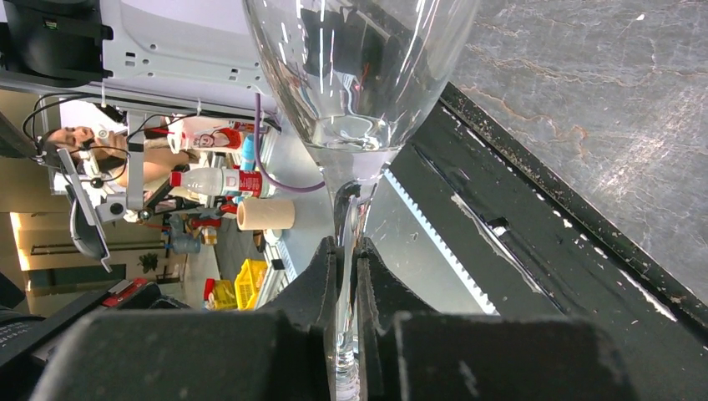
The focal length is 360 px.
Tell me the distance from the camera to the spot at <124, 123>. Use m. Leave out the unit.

0.729

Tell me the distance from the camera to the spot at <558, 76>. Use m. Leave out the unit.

0.314

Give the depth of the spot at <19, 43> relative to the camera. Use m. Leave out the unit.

0.316

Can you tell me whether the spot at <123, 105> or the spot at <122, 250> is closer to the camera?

spot at <123, 105>

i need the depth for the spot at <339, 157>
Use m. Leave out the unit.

0.108

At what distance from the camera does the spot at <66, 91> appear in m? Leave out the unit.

0.655

